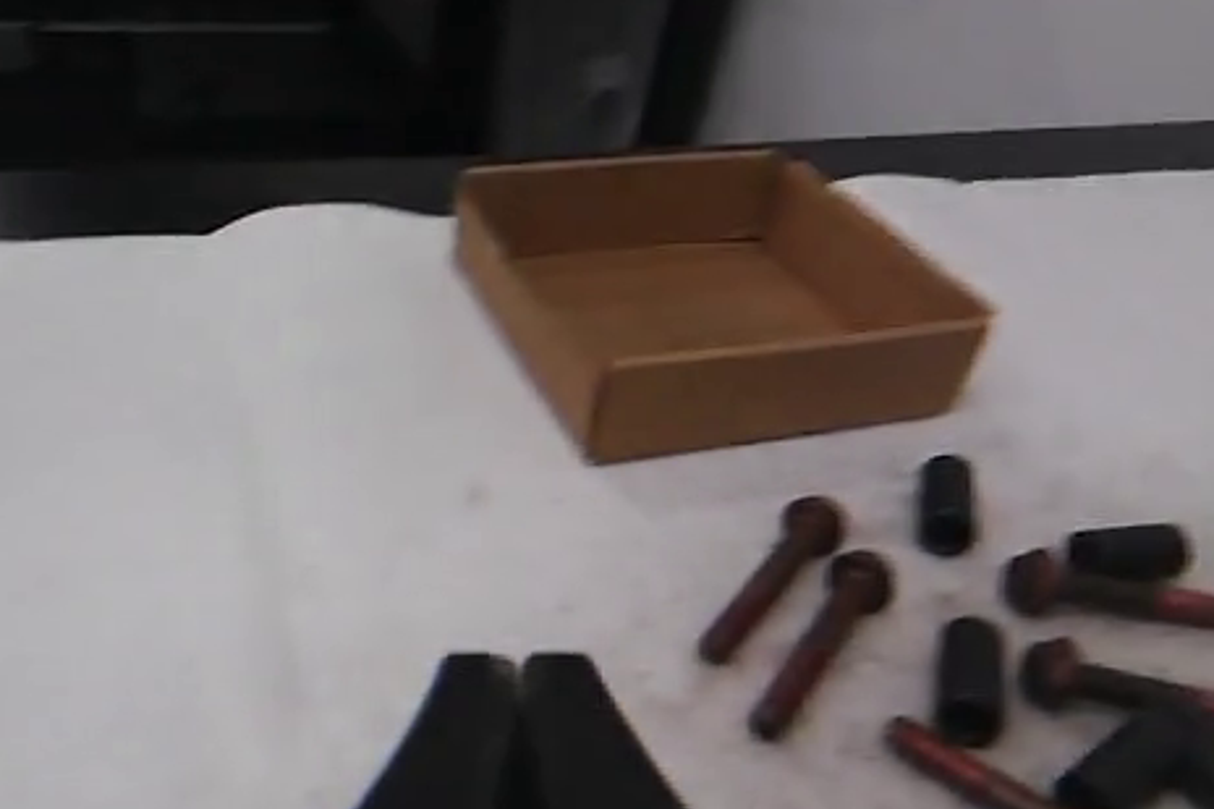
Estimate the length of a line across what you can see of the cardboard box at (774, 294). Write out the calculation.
Real span ≈ 17.3 cm
Edge pixels: (498, 319), (954, 278)
Apparent span = sqrt((954 - 498)^2 + (319 - 278)^2) = 458 px
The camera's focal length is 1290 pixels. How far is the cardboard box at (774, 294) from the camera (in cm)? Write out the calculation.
Distance = focal length * real span / apparent span = 1290 * 17.3 / 458 = 48.7 cm
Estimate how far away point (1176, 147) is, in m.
0.723
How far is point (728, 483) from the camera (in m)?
0.416
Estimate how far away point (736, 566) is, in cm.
38.1
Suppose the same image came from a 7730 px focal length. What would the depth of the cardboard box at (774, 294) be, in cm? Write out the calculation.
Distance = focal length * real span / apparent span = 7730 * 17.3 / 458 = 292.0 cm
